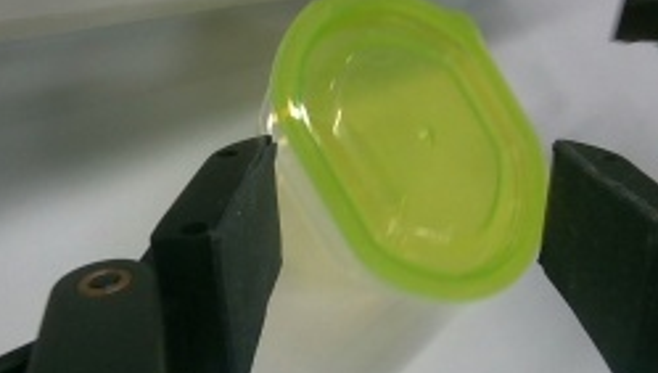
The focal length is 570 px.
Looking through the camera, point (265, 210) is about 10.4 centimetres away.
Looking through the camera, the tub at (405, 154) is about 16.8 centimetres away.
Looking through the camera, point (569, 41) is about 38.5 centimetres away.
